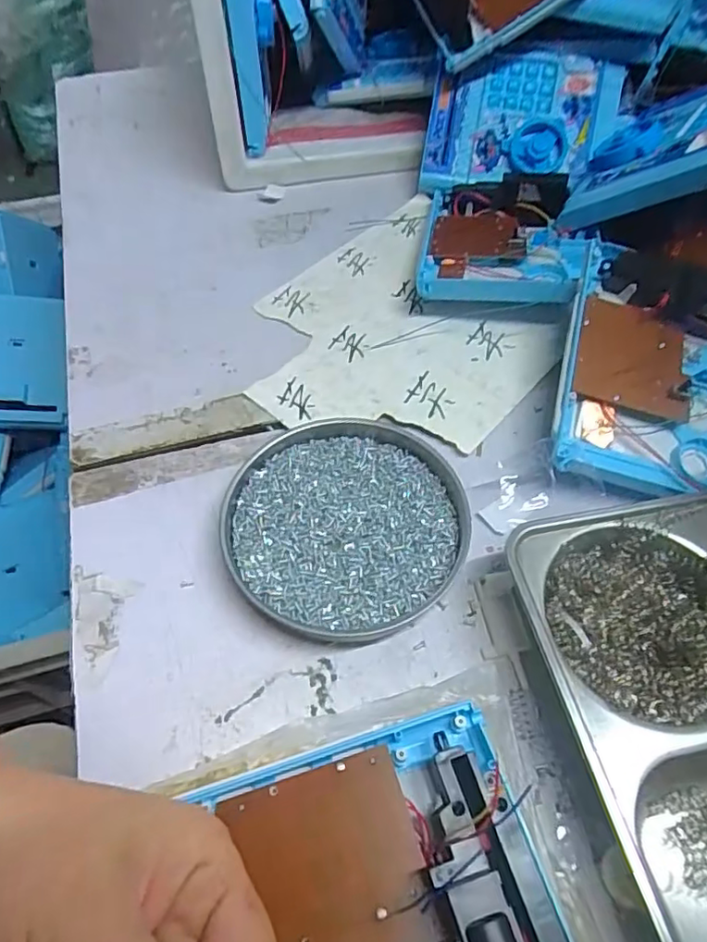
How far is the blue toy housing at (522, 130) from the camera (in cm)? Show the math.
Edge pixels: (426, 129), (621, 100)
Actual size: about 17.4 cm
Size in pixels = sqrt((621 - 426)^2 + (129 - 100)^2) = 197 px
Focal length: about 590 px
Depth = focal length * actual size / size in pixels = 590 * 17.4 / 197 = 52.1 cm
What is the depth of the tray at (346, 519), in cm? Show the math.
Edge pixels: (218, 533), (472, 533)
Actual size: about 14.9 cm
Size in pixels = 472 - 218 = 254 px
Depth = focal length * actual size / size in pixels = 590 * 14.9 / 254 = 34.6 cm
